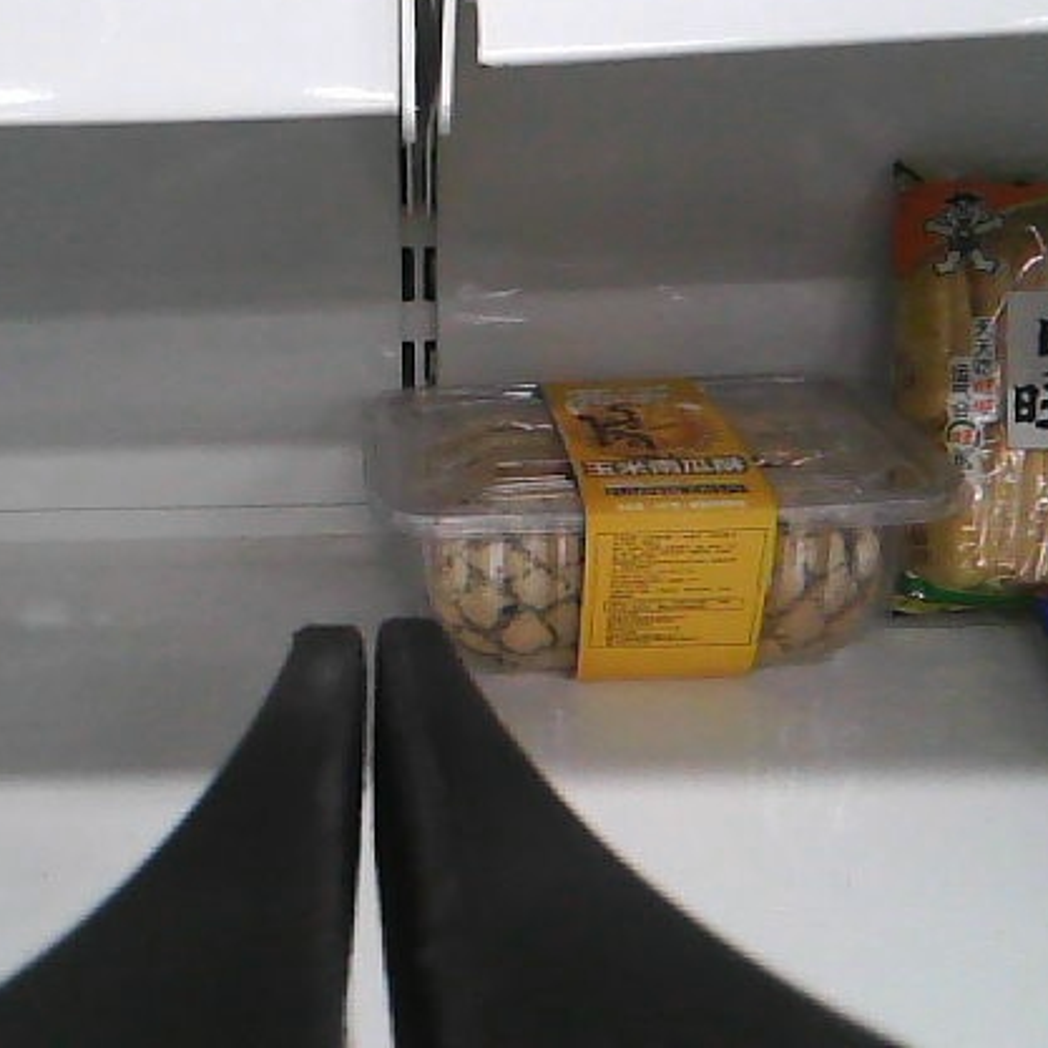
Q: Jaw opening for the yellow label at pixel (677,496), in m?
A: around 0.073 meters
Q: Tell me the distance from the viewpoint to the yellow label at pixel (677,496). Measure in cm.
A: around 48.7 centimeters
